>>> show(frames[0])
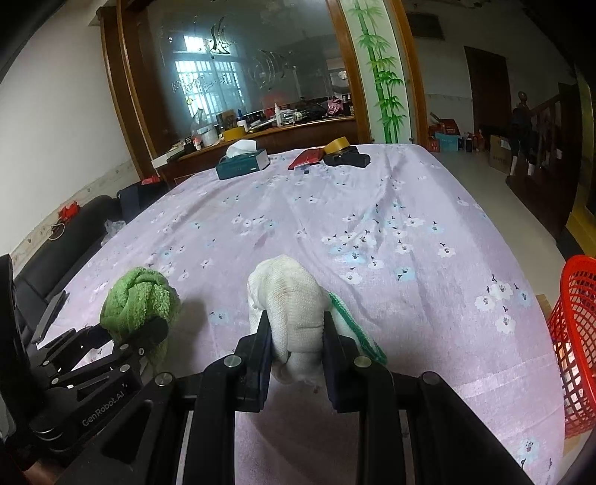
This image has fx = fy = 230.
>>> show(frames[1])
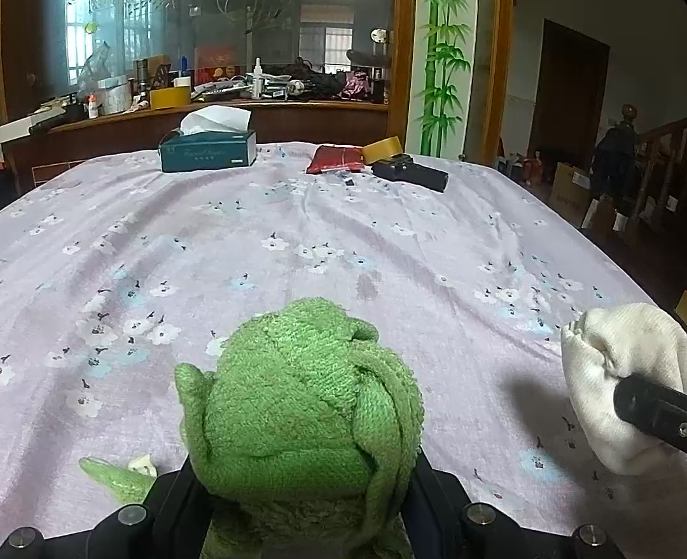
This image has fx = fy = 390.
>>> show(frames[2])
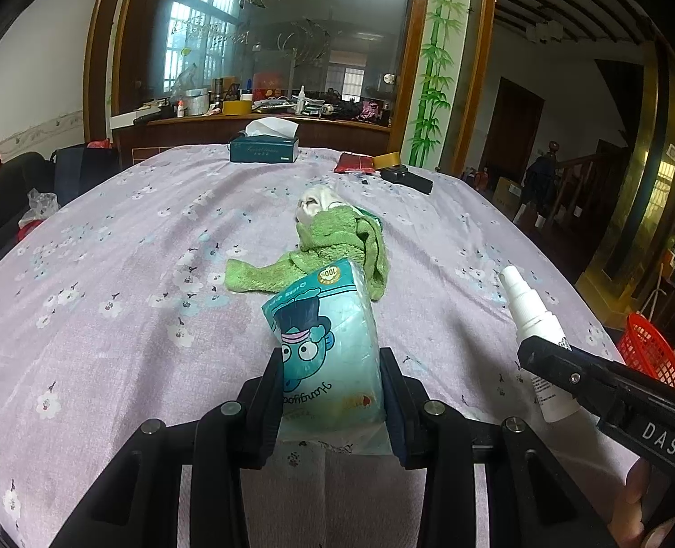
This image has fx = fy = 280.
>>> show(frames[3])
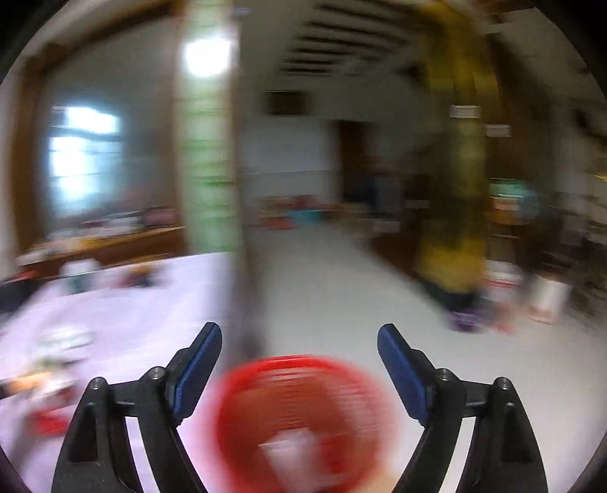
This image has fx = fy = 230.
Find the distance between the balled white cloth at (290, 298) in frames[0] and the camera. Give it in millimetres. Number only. 107
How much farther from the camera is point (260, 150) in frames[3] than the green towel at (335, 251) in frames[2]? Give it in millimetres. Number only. 3772
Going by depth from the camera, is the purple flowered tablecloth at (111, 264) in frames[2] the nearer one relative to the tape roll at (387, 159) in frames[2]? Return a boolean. True
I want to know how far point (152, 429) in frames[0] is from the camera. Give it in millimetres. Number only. 42
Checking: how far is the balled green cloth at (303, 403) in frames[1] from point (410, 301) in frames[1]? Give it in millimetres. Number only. 199
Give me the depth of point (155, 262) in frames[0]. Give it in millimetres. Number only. 325
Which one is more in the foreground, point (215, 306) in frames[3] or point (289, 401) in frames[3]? point (289, 401) in frames[3]
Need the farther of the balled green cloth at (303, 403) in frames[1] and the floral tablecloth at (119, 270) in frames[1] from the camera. floral tablecloth
